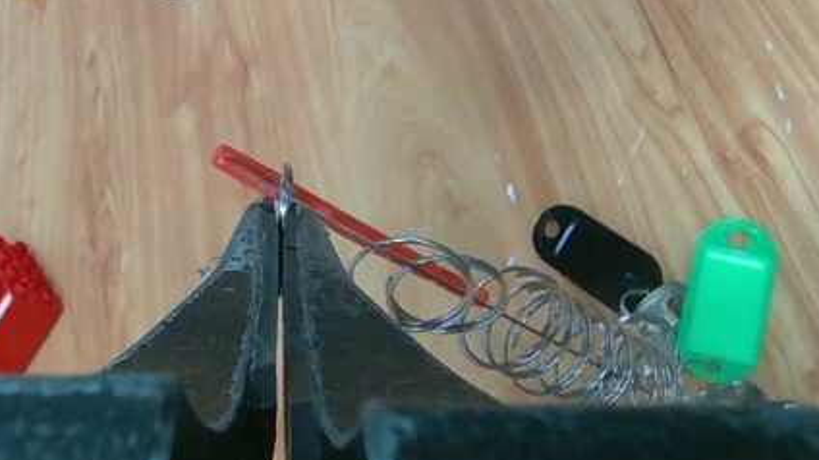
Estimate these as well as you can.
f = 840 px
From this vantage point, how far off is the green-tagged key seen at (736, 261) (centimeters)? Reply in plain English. The distance between the lens and the green-tagged key seen at (736, 261) is 23.0 centimeters.
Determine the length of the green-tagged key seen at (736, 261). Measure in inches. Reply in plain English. Along its longest axis, the green-tagged key seen at (736, 261) measures 1.8 inches.
